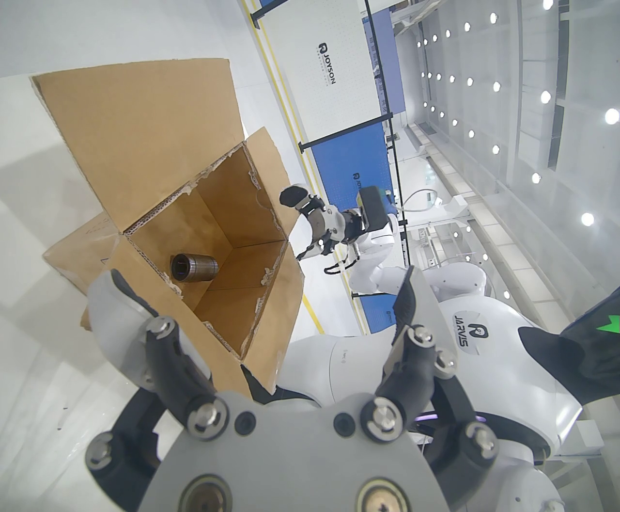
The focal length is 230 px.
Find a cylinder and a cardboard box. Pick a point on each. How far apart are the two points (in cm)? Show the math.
Cylinder: at (186, 267), depth ≈ 41.5 cm
Cardboard box: at (153, 136), depth ≈ 21.6 cm
Offset in the image plane ≈ 14.6 cm
Depth offset = 41.5 - 21.6 = 19.9 cm
Straight-line distance = √(offset in the image plane² + depth offset²) = √(14.6² + 19.9²) = 24.7 cm
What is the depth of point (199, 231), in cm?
49.4
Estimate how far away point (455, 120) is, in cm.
613.3
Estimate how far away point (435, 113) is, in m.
6.680
